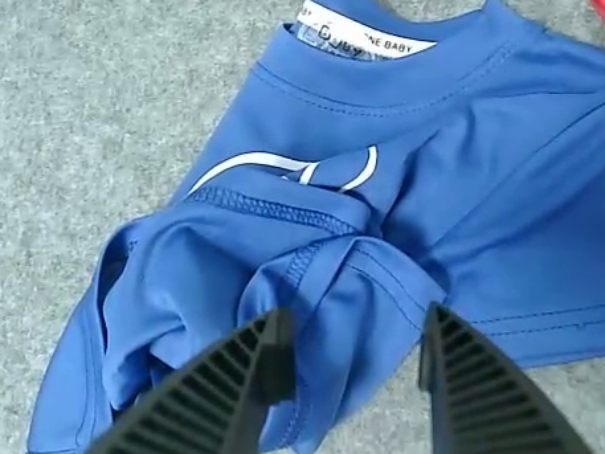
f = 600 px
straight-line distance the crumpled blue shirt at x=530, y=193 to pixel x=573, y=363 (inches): 3
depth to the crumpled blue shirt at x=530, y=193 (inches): 9
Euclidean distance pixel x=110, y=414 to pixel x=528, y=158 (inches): 8
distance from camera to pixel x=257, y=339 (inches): 5
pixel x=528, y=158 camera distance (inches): 9
